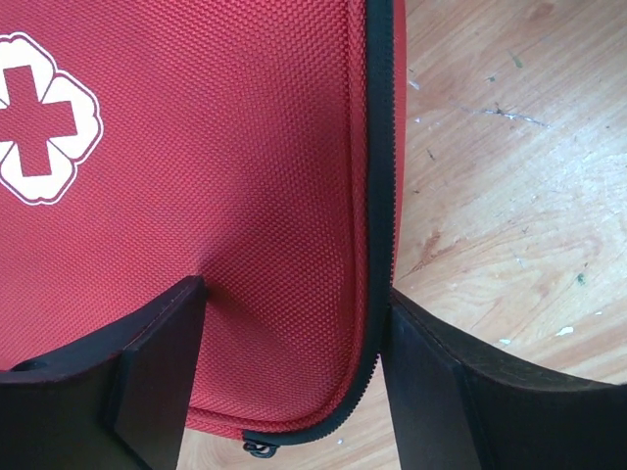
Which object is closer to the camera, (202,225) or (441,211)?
(202,225)

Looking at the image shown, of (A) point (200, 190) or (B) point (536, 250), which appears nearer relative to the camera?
(A) point (200, 190)

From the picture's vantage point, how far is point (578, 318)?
198 millimetres

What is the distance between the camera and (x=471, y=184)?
200 millimetres

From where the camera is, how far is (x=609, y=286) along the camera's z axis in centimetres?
19.2

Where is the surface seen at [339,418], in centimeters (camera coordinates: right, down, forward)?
(0.8, 5.9, 13.6)

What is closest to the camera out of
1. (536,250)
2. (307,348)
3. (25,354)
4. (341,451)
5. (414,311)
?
(414,311)

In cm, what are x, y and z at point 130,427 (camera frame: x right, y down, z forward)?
(-3.6, 3.8, 8.0)

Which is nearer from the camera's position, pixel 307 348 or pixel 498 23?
pixel 307 348

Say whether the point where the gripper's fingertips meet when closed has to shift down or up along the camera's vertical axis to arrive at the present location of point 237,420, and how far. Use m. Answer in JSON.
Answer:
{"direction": "down", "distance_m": 0.045}

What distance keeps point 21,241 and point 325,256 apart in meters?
0.123

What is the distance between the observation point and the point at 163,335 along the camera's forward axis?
100mm

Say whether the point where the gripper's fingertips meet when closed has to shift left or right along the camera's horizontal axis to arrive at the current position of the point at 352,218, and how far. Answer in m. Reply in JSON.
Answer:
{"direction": "right", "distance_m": 0.019}

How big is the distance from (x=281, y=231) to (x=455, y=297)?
0.387 feet

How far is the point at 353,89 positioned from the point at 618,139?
13.5cm

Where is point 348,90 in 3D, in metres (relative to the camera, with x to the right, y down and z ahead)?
(0.009, -0.039, 0.114)

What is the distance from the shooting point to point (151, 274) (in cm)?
14.6

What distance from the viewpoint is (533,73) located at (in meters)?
0.185

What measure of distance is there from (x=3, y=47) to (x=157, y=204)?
0.268ft

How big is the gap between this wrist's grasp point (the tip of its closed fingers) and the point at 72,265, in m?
0.083

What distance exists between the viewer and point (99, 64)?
0.135 meters

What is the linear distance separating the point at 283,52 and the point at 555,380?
101 millimetres

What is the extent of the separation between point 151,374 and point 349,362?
6.2cm

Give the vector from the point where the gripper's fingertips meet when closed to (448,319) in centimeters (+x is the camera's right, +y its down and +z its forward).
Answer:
(7.6, 2.2, 6.5)

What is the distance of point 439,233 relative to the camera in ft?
0.680

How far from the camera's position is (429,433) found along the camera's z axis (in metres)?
0.091

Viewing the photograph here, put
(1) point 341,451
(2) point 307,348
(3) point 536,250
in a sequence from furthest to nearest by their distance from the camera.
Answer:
(1) point 341,451, (3) point 536,250, (2) point 307,348
